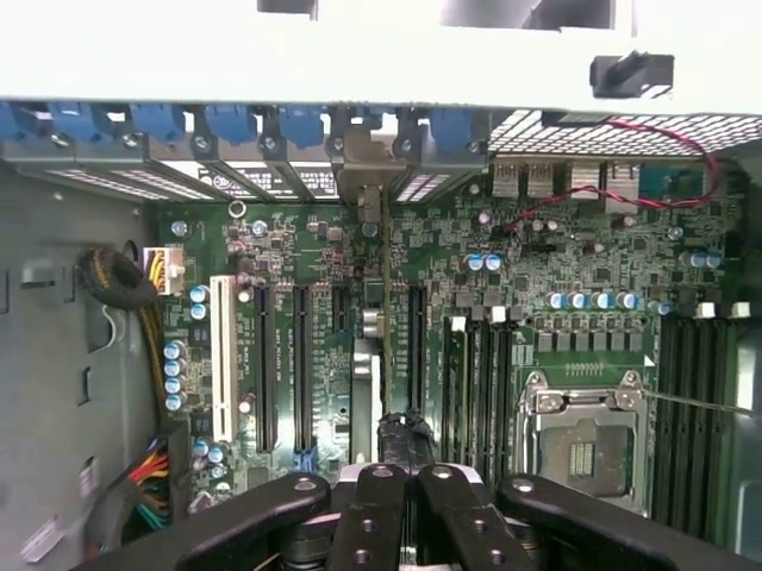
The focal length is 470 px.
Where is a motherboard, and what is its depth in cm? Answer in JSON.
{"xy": [493, 326], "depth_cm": 24.9}
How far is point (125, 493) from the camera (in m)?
0.201
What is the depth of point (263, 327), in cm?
24.9
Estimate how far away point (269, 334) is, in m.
0.251
